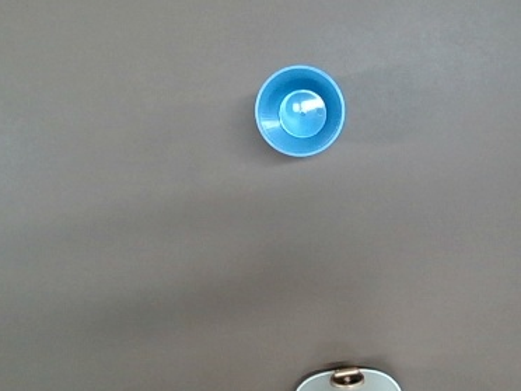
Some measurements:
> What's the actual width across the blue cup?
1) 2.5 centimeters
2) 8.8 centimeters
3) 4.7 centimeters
2
